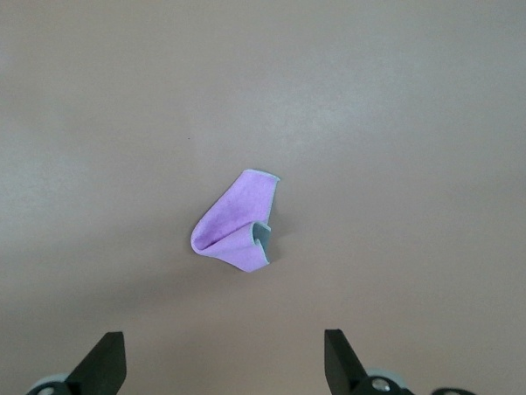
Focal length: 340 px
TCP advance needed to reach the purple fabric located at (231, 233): 36 cm
